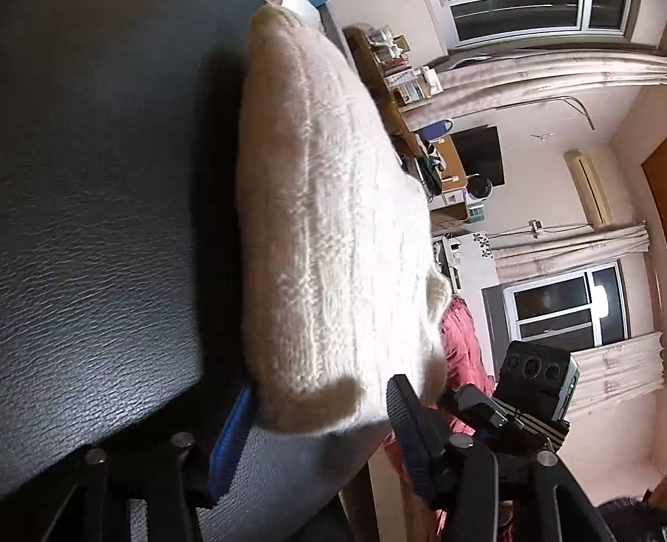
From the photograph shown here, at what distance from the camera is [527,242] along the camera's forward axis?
2.650 metres

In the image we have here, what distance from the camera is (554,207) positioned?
251.2cm

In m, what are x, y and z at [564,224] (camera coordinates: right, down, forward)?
(2.349, -0.528, 2.475)

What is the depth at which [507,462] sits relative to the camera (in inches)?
2.70

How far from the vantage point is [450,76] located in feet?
4.555

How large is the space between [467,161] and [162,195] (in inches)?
106.33

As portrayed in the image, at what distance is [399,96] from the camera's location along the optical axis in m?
1.240

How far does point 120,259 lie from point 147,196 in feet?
0.107

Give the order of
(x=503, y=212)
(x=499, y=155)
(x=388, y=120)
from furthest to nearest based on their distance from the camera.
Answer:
(x=503, y=212)
(x=499, y=155)
(x=388, y=120)

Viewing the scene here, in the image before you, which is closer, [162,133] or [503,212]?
[162,133]

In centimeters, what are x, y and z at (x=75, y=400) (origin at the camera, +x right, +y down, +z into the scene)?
(-8.5, 4.1, 6.8)

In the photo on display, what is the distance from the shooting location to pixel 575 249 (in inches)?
92.28

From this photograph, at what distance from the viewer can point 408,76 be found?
116.3 centimetres

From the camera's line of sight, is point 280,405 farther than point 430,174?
No

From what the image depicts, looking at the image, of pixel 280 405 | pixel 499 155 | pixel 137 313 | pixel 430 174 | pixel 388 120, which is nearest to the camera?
pixel 137 313

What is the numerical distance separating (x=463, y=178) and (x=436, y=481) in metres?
2.350

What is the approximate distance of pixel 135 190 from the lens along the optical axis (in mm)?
109

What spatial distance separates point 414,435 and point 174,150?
0.164 meters

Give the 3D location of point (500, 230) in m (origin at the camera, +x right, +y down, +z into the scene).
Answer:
(1.675, -0.430, 2.767)

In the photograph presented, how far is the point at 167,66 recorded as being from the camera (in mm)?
135

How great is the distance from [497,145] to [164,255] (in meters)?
2.730

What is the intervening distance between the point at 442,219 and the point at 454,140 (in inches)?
35.90

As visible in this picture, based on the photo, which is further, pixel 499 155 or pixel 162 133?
pixel 499 155
